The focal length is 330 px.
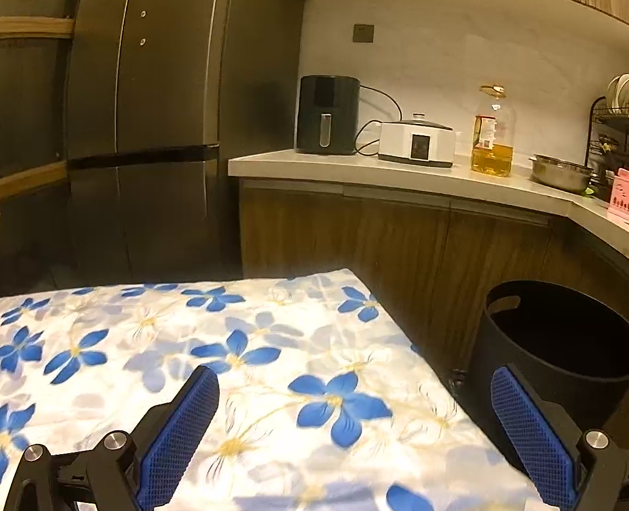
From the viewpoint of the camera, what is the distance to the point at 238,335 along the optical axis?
15.81 inches

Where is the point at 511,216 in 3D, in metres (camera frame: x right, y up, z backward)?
(0.530, 0.114, -0.795)

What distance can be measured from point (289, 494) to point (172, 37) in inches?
40.59

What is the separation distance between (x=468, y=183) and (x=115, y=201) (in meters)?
1.086

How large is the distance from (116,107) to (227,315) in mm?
868

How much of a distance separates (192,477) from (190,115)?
2.774 ft

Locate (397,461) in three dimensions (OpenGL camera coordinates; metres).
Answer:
(0.065, -0.171, -0.233)

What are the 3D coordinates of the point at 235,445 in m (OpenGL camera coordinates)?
(-0.071, -0.156, -0.243)

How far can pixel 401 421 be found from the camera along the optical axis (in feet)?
0.919

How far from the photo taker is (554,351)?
400mm

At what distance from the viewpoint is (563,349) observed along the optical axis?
0.388 meters

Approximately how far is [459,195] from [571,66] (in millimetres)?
1013

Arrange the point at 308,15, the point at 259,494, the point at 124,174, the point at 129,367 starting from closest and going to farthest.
the point at 259,494 < the point at 129,367 < the point at 124,174 < the point at 308,15

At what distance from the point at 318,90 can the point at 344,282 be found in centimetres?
85.0

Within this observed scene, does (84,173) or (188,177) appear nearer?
(188,177)

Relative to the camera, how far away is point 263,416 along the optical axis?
27.5 centimetres

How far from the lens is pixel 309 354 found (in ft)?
1.249

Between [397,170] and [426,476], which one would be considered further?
[397,170]

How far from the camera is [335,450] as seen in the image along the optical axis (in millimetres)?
246

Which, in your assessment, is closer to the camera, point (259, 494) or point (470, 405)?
point (259, 494)

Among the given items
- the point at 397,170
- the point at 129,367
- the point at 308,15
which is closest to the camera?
the point at 129,367

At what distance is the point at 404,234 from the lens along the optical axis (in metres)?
0.901

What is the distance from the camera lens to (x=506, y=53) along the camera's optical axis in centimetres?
105.8
